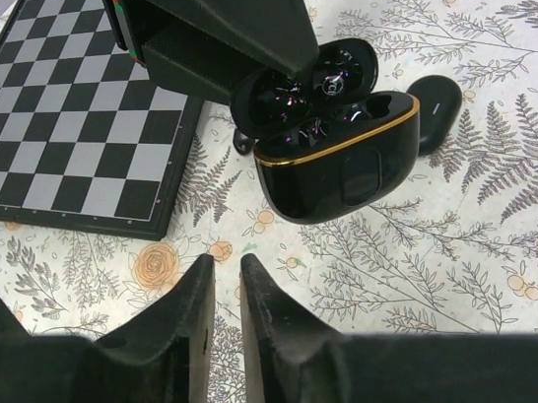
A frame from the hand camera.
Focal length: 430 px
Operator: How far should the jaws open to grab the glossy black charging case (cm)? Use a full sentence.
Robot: For the glossy black charging case, the width is 5.2 cm.
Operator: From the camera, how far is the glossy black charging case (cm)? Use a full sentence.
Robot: The range from the camera to the glossy black charging case is 12.6 cm.
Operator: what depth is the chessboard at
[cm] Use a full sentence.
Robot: The chessboard sits 41.0 cm from the camera.
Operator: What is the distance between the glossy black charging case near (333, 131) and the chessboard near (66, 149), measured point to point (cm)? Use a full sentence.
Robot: The estimated distance from the chessboard near (66, 149) to the glossy black charging case near (333, 131) is 34.3 cm.
